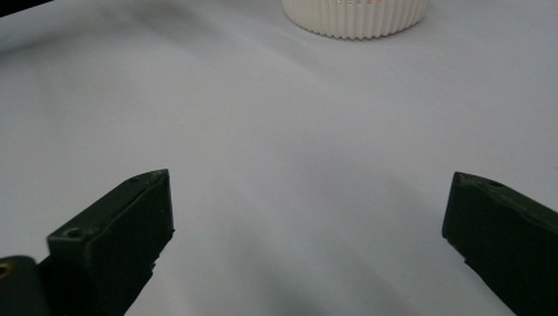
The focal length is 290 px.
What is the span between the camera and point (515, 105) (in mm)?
178

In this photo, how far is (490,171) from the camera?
0.150 m

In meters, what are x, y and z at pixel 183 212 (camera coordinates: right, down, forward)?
(-0.053, 0.031, 0.160)

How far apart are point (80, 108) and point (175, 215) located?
156mm

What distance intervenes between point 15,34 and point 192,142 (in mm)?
358

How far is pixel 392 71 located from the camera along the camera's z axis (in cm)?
21.7

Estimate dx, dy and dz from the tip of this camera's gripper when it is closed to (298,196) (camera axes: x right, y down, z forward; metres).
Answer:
(0.002, 0.015, 0.045)

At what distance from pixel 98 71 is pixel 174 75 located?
88 mm

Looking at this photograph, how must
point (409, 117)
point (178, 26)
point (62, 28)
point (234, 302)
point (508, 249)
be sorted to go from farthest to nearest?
point (62, 28)
point (178, 26)
point (409, 117)
point (234, 302)
point (508, 249)

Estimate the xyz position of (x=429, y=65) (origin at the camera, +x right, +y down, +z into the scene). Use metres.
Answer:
(0.115, -0.070, 0.216)

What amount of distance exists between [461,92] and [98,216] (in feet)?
0.709

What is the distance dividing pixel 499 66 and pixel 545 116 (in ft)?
0.177

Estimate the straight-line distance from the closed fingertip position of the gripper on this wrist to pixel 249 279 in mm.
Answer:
57

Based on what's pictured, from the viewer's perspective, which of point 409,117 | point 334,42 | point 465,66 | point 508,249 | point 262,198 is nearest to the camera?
point 508,249

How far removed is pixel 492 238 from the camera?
6.6cm

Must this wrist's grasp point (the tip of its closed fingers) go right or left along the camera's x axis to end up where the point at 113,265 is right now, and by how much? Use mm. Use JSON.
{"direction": "left", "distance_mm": 46}

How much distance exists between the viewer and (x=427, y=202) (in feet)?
0.473

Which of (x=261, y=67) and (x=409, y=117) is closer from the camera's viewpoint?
(x=409, y=117)

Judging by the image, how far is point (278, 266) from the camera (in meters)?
0.134

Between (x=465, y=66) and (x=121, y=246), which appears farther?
(x=465, y=66)

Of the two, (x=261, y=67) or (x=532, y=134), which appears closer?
(x=532, y=134)

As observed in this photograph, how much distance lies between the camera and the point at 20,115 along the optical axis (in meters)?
0.246

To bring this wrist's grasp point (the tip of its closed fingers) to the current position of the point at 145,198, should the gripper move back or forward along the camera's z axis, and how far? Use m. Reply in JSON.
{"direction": "back", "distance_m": 0.037}

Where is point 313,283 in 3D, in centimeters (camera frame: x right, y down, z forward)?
(1.6, 5.6, 12.6)

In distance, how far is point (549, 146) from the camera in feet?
0.510

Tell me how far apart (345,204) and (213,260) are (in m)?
0.072

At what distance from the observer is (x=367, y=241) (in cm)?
13.5
